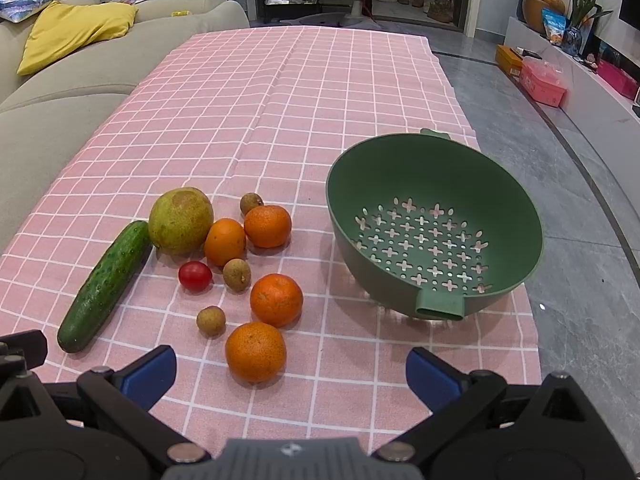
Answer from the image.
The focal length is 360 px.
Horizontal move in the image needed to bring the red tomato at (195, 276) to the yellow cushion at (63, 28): left.
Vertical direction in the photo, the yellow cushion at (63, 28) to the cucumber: down.
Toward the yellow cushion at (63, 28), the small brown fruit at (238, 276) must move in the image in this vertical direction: up.
